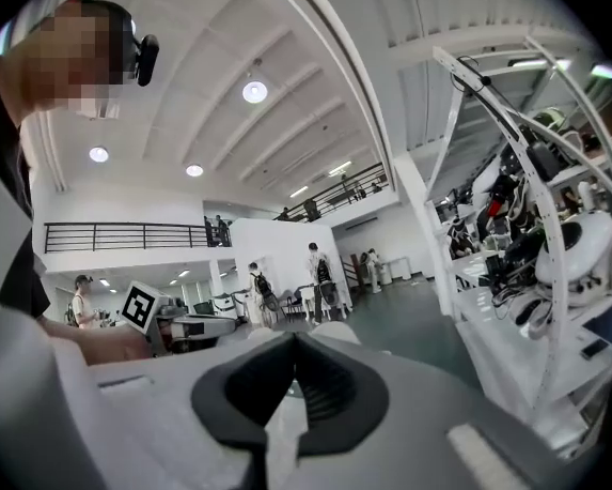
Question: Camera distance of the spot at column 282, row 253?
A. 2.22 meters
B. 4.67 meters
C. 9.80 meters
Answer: B.

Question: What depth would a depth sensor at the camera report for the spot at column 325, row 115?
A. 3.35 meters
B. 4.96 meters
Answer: B.

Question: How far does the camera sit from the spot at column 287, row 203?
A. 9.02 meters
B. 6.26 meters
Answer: A.

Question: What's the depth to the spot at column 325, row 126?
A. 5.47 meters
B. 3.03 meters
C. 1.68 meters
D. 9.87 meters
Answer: A.

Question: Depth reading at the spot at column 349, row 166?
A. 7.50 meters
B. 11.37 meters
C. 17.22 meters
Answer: A.

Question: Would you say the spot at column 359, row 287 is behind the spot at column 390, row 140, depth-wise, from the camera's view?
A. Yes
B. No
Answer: A.

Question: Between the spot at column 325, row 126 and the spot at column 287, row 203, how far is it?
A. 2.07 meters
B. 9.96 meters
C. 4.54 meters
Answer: C.

